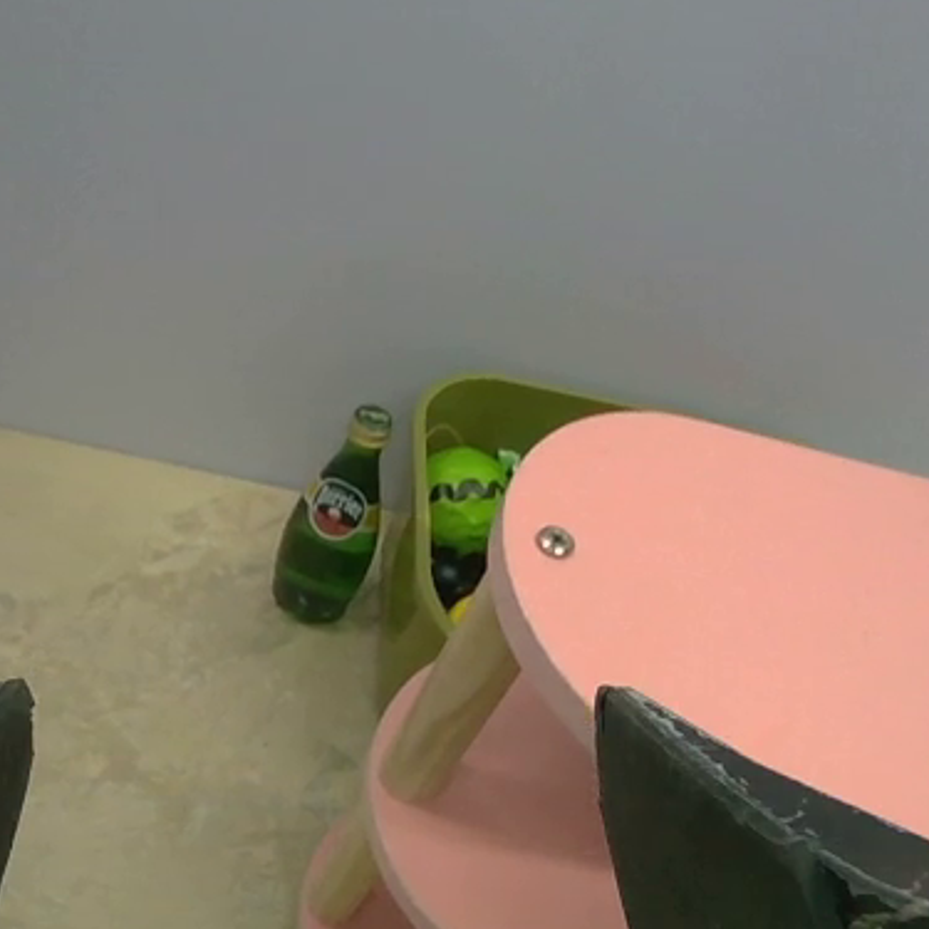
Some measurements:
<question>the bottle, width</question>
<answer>Approximately 2.2 inches</answer>
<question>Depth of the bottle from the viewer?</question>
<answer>Approximately 25.8 inches</answer>
